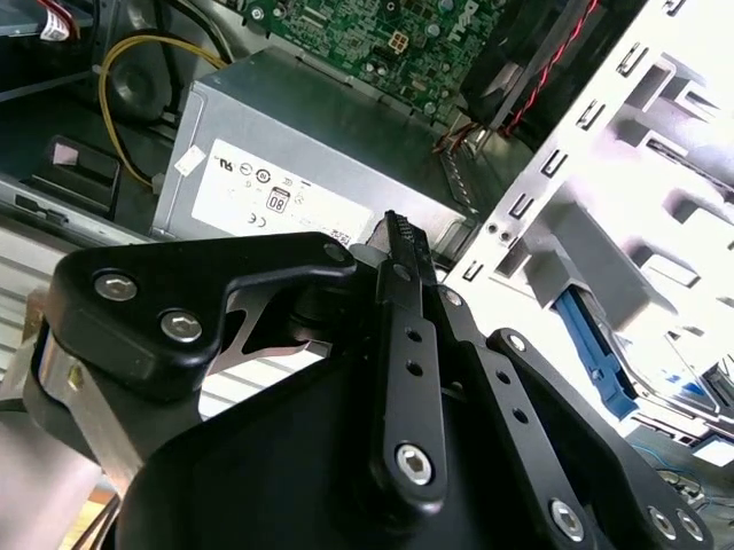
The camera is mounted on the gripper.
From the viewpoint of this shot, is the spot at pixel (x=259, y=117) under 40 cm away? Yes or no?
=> yes
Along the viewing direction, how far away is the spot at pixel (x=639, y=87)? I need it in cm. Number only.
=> 29.7
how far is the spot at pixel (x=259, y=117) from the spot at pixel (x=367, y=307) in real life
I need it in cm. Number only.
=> 11.7
